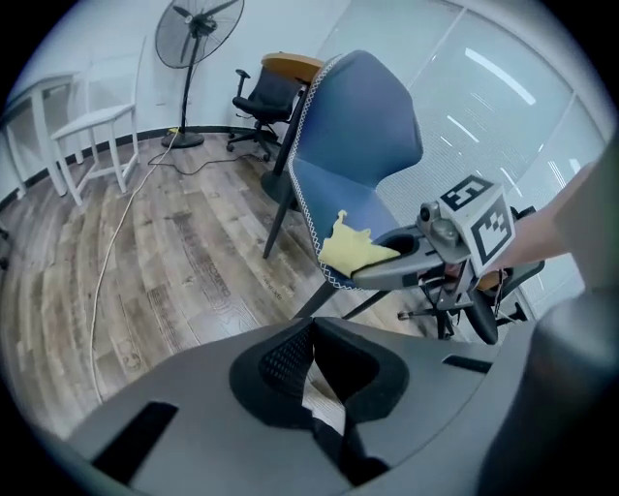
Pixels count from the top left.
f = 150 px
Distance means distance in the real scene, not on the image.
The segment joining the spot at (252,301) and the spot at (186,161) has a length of 108.9 cm.
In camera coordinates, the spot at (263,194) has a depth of 89.4 cm.
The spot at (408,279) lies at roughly 13.5 cm from the camera.
